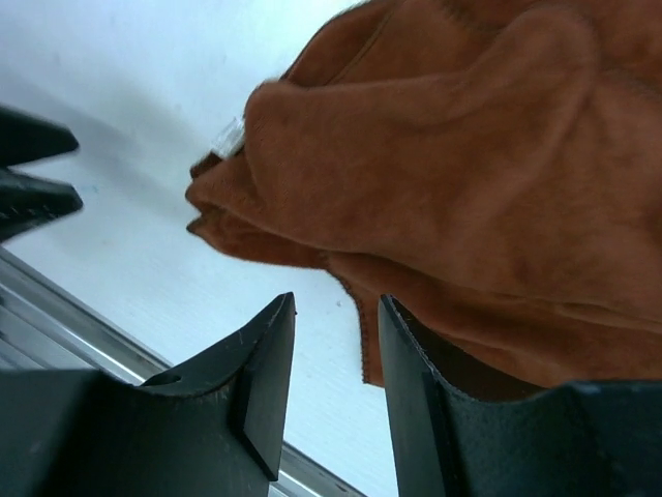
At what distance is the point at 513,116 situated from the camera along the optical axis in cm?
17.4

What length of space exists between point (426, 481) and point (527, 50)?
165mm

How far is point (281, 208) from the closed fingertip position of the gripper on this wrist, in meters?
0.06

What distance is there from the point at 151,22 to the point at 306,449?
0.939ft

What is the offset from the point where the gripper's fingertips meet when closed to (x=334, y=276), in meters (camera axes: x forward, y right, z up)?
(0.094, -0.001, 0.005)

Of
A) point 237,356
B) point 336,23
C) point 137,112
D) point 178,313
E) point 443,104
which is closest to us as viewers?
point 237,356

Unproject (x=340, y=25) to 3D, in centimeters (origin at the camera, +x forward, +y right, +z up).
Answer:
(19.9, 0.1, 11.3)

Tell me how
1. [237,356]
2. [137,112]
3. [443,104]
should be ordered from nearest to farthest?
[237,356]
[443,104]
[137,112]

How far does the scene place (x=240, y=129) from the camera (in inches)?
9.03

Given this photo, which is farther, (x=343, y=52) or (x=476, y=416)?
(x=343, y=52)

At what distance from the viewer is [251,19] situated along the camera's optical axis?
214mm

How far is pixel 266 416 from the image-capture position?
0.309 feet

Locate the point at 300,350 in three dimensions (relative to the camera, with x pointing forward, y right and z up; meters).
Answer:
(0.264, -0.025, -0.062)

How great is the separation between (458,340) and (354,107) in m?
0.14

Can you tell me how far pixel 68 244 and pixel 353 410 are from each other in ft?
0.74

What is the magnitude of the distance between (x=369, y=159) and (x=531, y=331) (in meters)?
0.13

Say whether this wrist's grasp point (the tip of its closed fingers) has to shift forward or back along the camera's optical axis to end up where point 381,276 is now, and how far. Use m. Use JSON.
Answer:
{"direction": "forward", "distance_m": 0.065}

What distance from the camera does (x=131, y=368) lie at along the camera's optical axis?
29.6 cm

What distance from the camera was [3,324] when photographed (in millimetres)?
310

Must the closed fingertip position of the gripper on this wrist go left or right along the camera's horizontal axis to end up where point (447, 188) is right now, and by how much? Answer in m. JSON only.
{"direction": "right", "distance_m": 0.051}

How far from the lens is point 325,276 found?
0.24m

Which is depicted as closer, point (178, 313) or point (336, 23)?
point (336, 23)

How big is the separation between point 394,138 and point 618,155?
4.06 inches

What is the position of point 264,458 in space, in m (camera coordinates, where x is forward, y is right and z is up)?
(0.092, -0.017, -0.046)

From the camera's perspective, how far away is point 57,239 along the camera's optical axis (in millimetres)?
280

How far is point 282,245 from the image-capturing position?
0.767 ft

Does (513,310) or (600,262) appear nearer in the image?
(600,262)
